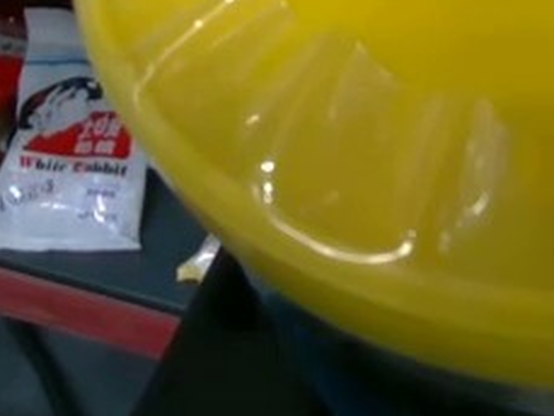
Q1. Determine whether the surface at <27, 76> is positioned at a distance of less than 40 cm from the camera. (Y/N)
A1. N.

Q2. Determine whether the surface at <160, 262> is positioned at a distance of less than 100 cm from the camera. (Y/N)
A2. Y.

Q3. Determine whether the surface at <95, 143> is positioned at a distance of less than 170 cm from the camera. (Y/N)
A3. Y.

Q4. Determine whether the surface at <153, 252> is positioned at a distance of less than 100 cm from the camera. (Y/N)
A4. Y.

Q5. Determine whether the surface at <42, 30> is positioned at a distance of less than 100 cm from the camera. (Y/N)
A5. Y.

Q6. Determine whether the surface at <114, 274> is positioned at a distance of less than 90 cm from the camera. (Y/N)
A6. Y.

